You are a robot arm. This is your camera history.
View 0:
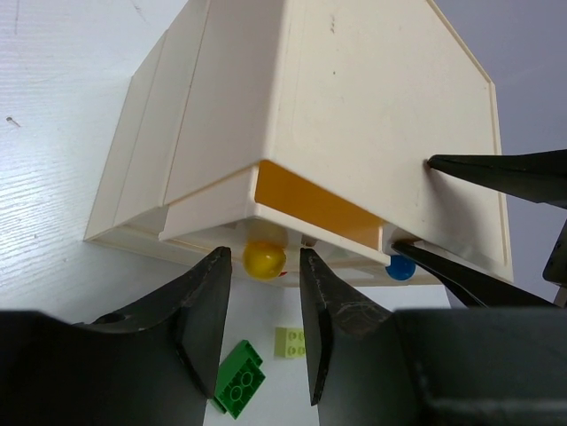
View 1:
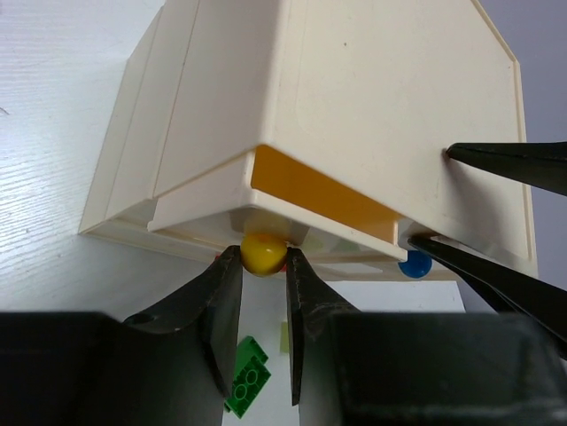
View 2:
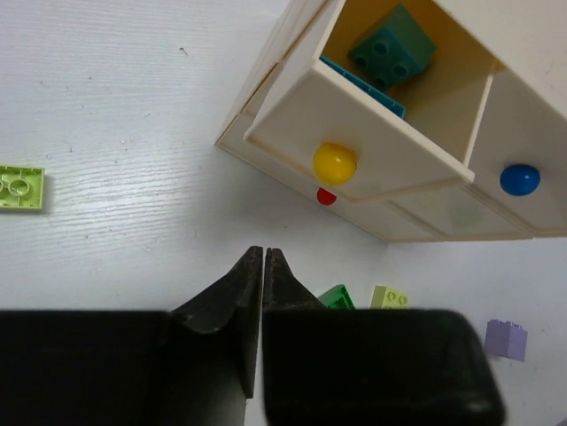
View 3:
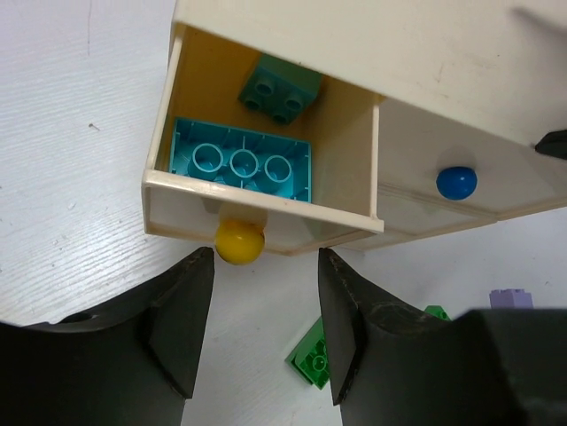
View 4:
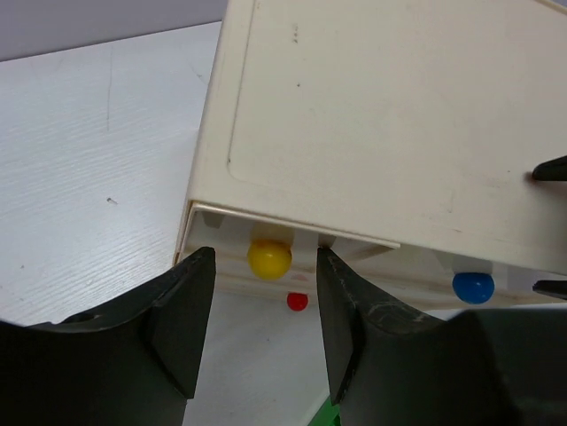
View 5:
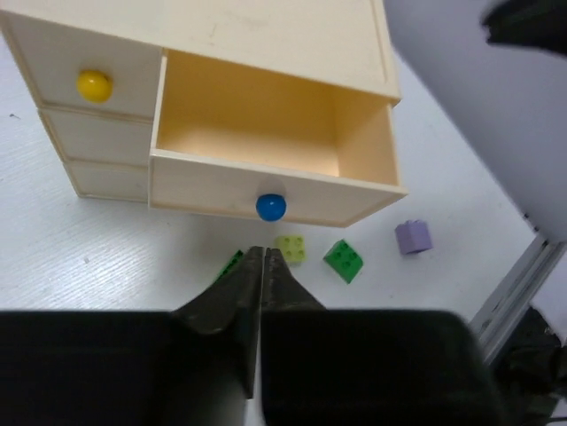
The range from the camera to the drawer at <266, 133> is 10.8 in.
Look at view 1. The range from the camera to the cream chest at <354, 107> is 4.7 in.
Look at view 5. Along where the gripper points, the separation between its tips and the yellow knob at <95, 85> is 3.9 in.
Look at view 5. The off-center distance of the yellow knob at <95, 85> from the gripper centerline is 3.9 in left.
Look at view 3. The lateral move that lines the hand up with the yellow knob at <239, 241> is 0.3 in left.
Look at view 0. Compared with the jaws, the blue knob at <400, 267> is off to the right.
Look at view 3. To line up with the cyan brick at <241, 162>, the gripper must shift left.
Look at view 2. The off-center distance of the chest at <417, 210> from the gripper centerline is 4.9 in right.
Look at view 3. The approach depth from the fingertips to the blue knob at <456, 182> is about 1.7 in.
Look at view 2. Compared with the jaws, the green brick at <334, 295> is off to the right.
